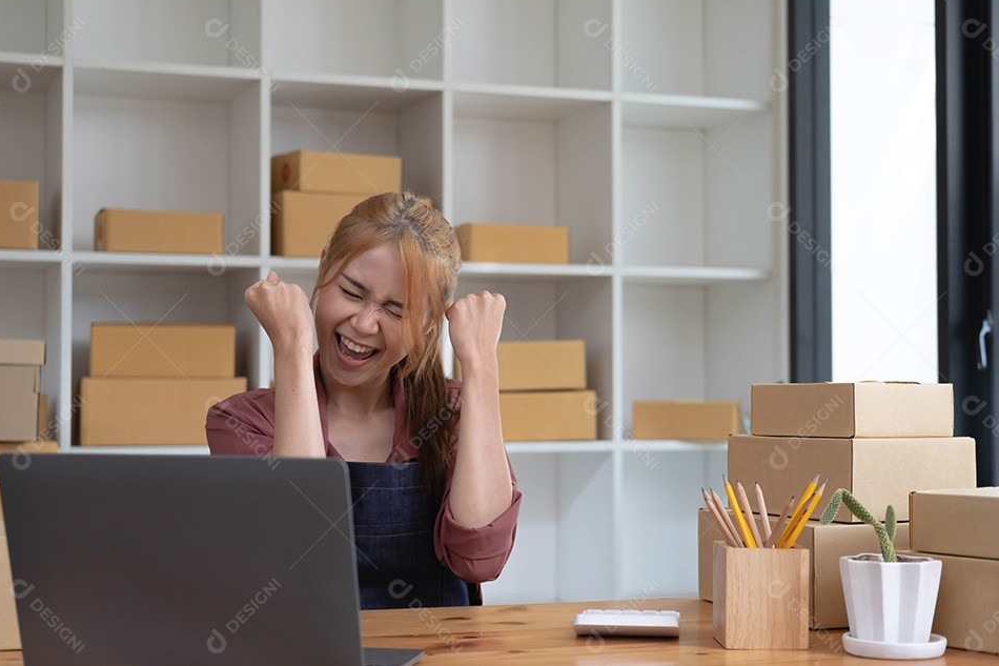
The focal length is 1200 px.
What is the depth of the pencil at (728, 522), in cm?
140.3
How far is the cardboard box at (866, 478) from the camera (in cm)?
153.6
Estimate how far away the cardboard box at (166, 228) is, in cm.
279.7
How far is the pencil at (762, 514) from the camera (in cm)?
141.8
